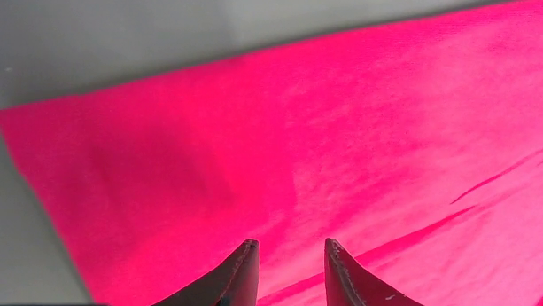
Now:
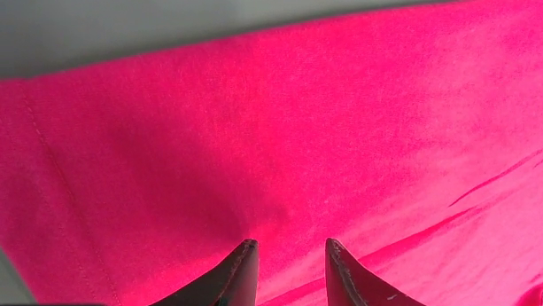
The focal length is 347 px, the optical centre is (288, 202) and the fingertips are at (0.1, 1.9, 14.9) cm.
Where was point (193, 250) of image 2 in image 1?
[210, 239]
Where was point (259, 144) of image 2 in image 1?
[266, 145]
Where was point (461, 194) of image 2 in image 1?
[462, 192]
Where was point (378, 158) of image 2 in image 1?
[377, 157]
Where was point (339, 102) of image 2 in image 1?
[336, 108]
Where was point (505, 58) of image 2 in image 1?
[494, 63]
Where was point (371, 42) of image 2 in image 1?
[362, 54]
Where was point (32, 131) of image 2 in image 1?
[84, 134]
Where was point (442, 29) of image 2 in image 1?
[427, 40]
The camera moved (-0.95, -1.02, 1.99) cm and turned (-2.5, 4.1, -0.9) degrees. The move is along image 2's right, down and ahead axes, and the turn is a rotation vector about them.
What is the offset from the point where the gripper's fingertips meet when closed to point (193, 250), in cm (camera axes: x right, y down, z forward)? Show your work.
Match in image 1: (210, 239)
Lens distortion: small
With the camera's turn undone = (210, 239) rotated by (2.5, -4.1, 0.9) degrees = (183, 223)
Shift in y = 223 − 250 = -27 px
Pixels from centre = 223 − 202 = 21 px
Depth = (focal length × move down − pixels from centre × move ahead) / shift = (347 × (-1.02) − 21 × 1.99) / (-27) = (-353.94 − 41.79) / (-27) = -395.73 / (-27) = 14.7 cm
Right of the camera = (x − centre x) × depth / focal length = (193 − 288) × 14.7 / 347 = -4.0 cm
Down from the camera = (y − centre y) × depth / focal length = (250 − 202) × 14.7 / 347 = 2.0 cm
Offset = (right, down, depth) − fingertips = (-4.0, 2.0, 14.7) − (0.1, 1.9, 14.9) = (-4.1, 0.1, -0.2) cm
Between the fingers? maybe
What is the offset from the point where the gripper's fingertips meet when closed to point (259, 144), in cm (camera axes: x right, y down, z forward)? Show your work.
Match in image 1: (266, 145)
Lens distortion: small
With the camera's turn undone = (266, 145) rotated by (2.5, -4.1, 0.9) degrees = (242, 128)
Shift in x = 242 − 259 = -17 px
Pixels from centre = 242 − 288 = -46 px
Depth = (focal length × move right − pixels from centre × move ahead) / shift = (347 × (-0.95) − (-46) × 1.99) / (-17) = (-329.65 − (-91.54)) / (-17) = -238.11 / (-17) = 14.0 cm
Right of the camera = (x − centre x) × depth / focal length = (259 − 288) × 14.0 / 347 = -1.2 cm
Down from the camera = (y − centre y) × depth / focal length = (144 − 202) × 14.0 / 347 = -2.3 cm
Offset = (right, down, depth) − fingertips = (-1.2, -2.3, 14.0) − (0.1, 1.9, 14.9) = (-1.3, -4.2, -0.9) cm
Between the fingers? no
